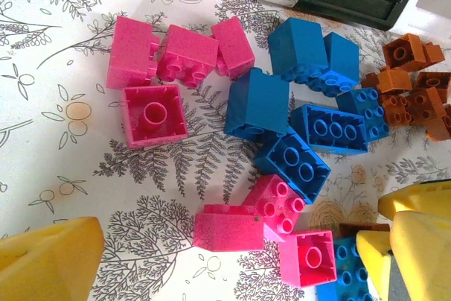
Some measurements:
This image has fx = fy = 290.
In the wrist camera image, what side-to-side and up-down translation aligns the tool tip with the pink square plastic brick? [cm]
4.1 centimeters to the right, 8.7 centimeters down
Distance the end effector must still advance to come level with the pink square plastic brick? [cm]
6.0 centimeters
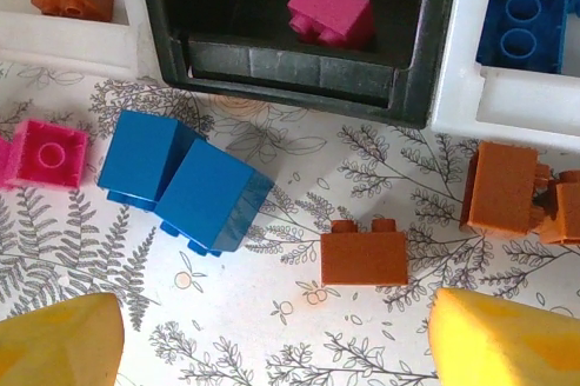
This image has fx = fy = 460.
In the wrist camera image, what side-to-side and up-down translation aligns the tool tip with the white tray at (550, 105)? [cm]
9.6 centimeters to the right, 1.6 centimeters up
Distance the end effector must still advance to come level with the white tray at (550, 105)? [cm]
7.8 centimeters
